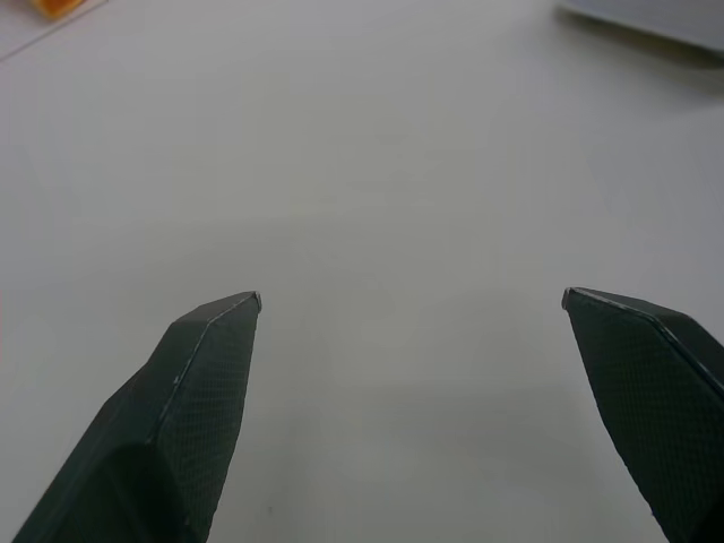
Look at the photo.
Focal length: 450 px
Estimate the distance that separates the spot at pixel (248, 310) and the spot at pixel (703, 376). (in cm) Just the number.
7.8
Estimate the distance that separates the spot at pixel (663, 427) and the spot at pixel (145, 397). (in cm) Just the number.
7.8
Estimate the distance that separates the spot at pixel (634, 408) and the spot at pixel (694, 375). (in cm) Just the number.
1.7
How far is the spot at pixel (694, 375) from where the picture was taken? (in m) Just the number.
0.063
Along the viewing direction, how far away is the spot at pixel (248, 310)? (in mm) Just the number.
93
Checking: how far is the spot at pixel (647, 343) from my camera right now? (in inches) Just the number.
2.9
